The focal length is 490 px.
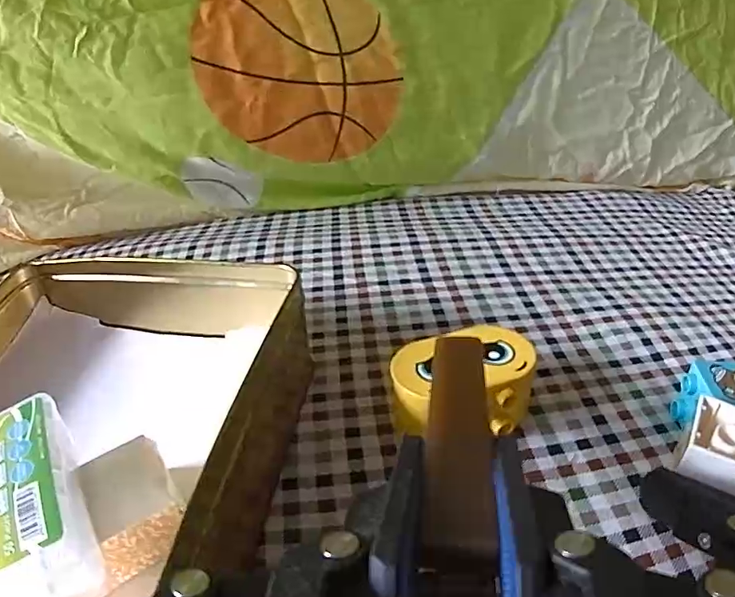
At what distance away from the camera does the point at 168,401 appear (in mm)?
215

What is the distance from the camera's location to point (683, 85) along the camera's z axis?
366 mm

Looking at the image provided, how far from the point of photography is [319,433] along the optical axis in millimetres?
203

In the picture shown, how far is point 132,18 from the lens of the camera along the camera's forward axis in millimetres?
271

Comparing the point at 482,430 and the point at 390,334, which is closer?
the point at 482,430

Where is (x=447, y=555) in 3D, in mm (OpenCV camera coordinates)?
(14, 50, 86)

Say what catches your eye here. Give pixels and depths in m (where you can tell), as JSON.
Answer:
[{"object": "green label", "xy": [21, 493]}, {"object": "white block", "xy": [724, 449], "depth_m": 0.125}, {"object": "blue block", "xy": [732, 385], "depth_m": 0.163}, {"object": "brown comb", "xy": [460, 421], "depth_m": 0.119}, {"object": "yellow face block", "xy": [512, 377], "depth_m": 0.181}, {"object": "open gold tin box", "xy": [168, 274], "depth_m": 0.241}]

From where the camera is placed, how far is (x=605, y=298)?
0.909ft

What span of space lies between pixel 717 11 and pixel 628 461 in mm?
451

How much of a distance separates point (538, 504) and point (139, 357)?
222 millimetres

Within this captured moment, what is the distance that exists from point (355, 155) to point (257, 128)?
0.256 feet

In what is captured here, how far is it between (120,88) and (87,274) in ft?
0.469

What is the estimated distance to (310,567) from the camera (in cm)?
7.1

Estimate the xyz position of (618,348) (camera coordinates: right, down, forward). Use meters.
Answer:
(0.134, 0.026, 0.236)

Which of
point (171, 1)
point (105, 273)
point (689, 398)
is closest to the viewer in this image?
point (689, 398)

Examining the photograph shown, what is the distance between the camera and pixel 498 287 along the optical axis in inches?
11.61

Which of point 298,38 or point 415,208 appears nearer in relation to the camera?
point 298,38

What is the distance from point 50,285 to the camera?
25.9 centimetres
